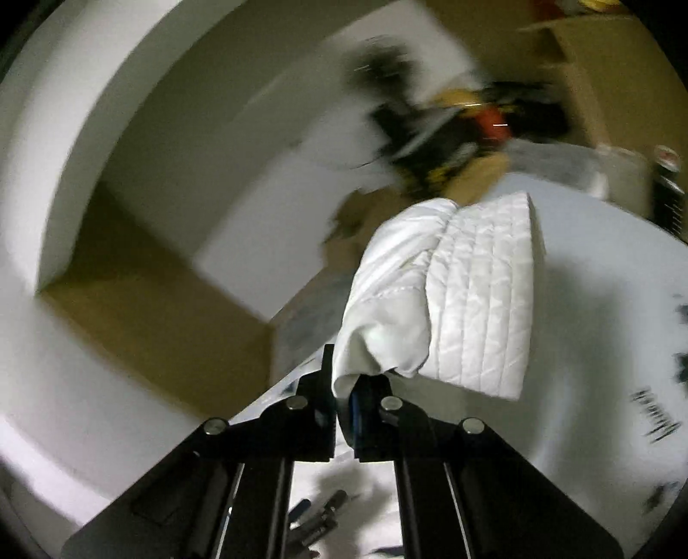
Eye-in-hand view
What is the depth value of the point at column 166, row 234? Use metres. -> 1.56
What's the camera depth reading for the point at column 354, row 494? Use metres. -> 0.31
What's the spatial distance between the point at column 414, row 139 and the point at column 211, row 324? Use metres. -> 1.57
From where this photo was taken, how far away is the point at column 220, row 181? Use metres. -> 1.48
